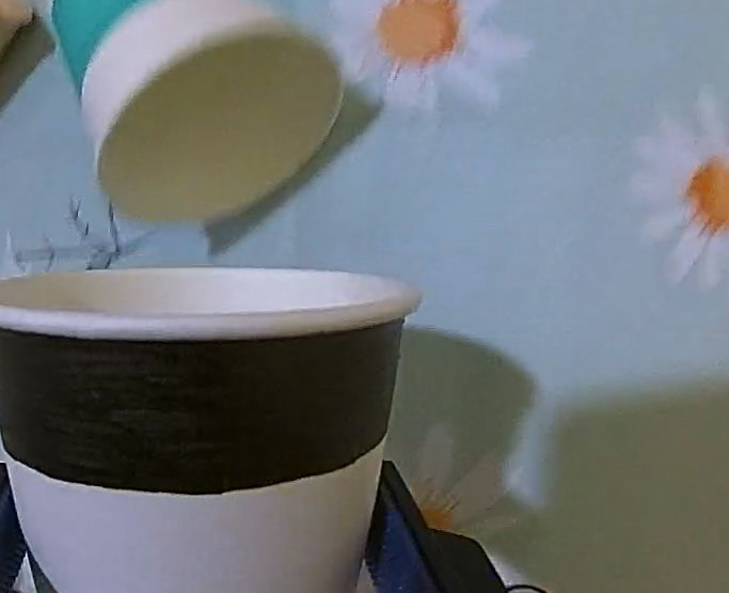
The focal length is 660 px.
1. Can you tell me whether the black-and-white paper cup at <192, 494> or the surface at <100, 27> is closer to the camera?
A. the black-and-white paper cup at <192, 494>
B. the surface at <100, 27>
A
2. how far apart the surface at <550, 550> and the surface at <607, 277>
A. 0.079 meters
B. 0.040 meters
A
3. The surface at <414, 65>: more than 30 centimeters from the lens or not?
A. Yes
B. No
B
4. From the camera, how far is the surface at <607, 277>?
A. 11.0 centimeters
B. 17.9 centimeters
B
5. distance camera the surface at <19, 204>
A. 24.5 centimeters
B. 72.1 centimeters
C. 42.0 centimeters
A
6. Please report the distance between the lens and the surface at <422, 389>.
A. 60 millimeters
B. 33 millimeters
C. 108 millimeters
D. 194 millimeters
D
